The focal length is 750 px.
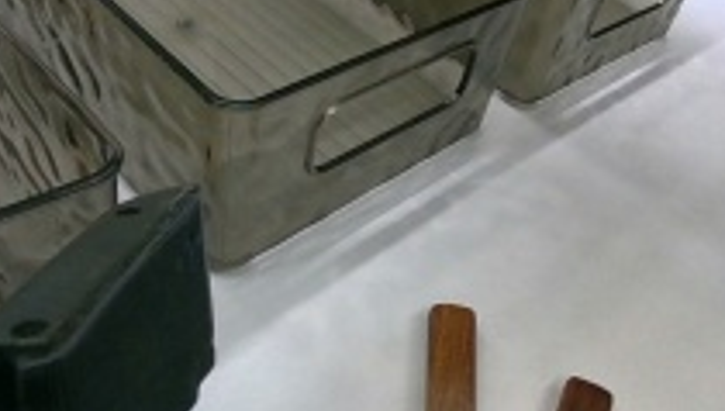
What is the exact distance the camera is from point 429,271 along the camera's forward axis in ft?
0.920

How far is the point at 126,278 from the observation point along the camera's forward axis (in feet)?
0.255

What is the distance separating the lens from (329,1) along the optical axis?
1.282 ft

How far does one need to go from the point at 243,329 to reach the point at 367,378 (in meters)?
0.044

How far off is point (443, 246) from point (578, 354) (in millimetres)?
64

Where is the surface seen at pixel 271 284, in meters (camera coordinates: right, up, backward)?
(-0.031, -0.027, -0.265)

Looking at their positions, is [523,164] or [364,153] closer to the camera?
[364,153]

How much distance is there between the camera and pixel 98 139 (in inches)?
7.69

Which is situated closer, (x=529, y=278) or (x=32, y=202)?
(x=32, y=202)

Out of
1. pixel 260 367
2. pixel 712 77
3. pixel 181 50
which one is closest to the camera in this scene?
pixel 260 367

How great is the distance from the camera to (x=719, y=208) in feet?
1.096

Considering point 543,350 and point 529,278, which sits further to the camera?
point 529,278

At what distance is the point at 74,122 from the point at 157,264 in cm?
13.3

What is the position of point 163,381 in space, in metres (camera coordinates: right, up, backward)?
(-0.022, -0.019, -0.086)

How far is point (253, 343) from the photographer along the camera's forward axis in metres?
0.249

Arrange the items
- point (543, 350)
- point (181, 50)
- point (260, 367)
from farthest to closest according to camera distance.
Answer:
1. point (181, 50)
2. point (543, 350)
3. point (260, 367)

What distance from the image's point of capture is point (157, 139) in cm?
24.9

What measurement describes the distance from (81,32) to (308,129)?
0.281ft

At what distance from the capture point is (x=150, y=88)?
23.6cm

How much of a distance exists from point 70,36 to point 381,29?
15.5 centimetres

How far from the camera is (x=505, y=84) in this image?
0.361 metres

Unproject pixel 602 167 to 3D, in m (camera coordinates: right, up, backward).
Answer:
(0.112, 0.018, -0.341)

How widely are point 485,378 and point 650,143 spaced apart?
0.566ft
